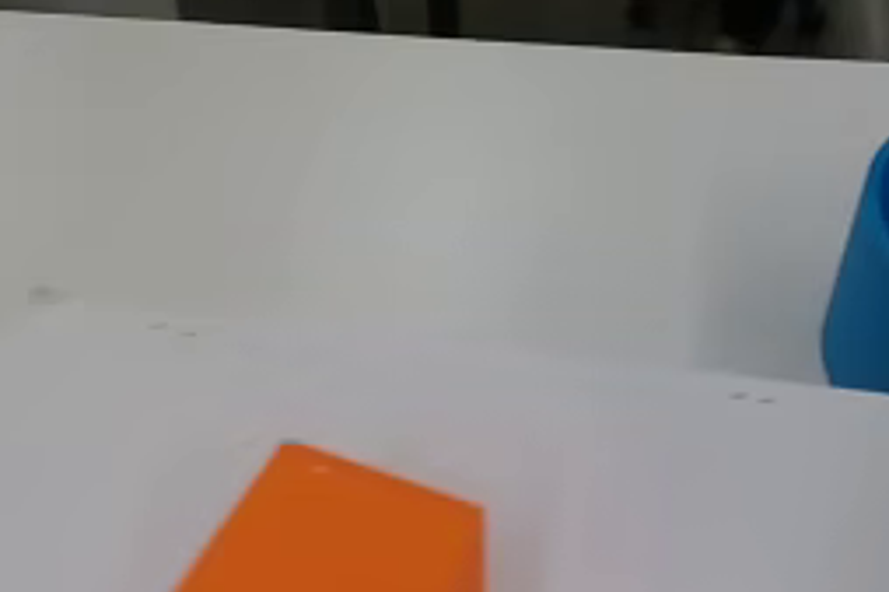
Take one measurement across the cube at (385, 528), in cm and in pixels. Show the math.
Real size ≈ 5.8 cm
Edge pixels: (218, 528), (484, 528)
Apparent size = 484 − 218 = 266 px
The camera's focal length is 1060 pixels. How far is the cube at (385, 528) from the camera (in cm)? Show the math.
Distance from the camera = focal length × real size ÷ apparent size = 1060 × 5.8 ÷ 266 = 23.1 cm
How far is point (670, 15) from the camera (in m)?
2.541
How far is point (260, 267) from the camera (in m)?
0.591
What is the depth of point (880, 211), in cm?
47.9
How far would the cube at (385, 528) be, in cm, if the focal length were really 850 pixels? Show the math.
Distance from the camera = focal length × real size ÷ apparent size = 850 × 5.8 ÷ 266 = 18.5 cm
